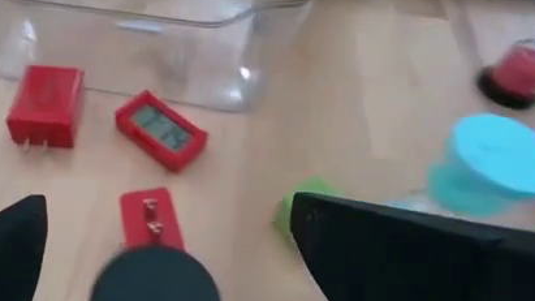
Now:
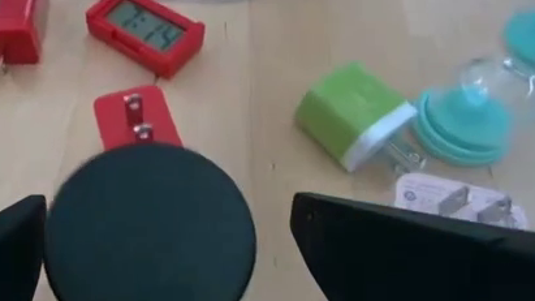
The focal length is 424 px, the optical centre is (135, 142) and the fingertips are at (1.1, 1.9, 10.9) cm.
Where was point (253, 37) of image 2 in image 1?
[247, 145]
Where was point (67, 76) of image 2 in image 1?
[95, 161]
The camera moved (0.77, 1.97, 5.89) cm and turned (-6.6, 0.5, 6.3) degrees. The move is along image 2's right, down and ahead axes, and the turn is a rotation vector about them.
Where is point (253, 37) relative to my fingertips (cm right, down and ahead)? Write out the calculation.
Match in image 1: (247, 145)
Lens distortion: small
With the camera's turn undone = (247, 145) rotated by (6.6, -0.5, -6.3) degrees = (241, 84)
Parallax in y = 84 - 37 = 47 px
Pixels from centre = 84 - 142 = -58 px
Depth = (focal length * move down - pixels from centre * move ahead) / parallax = (424 * 1.97 - (-58) * 5.89) / 47 = (835.28 - (-341.62)) / 47 = 1176.9 / 47 = 25.0 cm
Right of the camera = (x - centre x) * depth / focal length = (253 - 135) * 25.0 / 424 = 7.0 cm
Down from the camera = (y - centre y) * depth / focal length = (37 - 142) * 25.0 / 424 = -6.2 cm
Offset = (right, down, depth) - fingertips = (7.0, -6.2, 25.0) - (1.1, 1.9, 10.9) = (5.9, -8.1, 14.1) cm
Would the fingertips close on that exact spot? no
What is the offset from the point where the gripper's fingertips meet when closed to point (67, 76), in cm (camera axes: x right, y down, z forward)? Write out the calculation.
Match in image 1: (95, 161)
Lens distortion: small
With the camera's turn undone = (95, 161) rotated by (6.6, -0.5, -6.3) degrees = (91, 117)
Parallax in y = 117 - 76 = 41 px
Pixels from centre = 117 - 142 = -25 px
Depth = (focal length * move down - pixels from centre * move ahead) / parallax = (424 * 1.97 - (-25) * 5.89) / 41 = (835.28 - (-147.25)) / 41 = 982.53 / 41 = 24.0 cm
Right of the camera = (x - centre x) * depth / focal length = (67 - 135) * 24.0 / 424 = -3.8 cm
Down from the camera = (y - centre y) * depth / focal length = (76 - 142) * 24.0 / 424 = -3.7 cm
Offset = (right, down, depth) - fingertips = (-3.8, -3.7, 24.0) - (1.1, 1.9, 10.9) = (-4.9, -5.6, 13.1) cm
Would the fingertips close on that exact spot? no
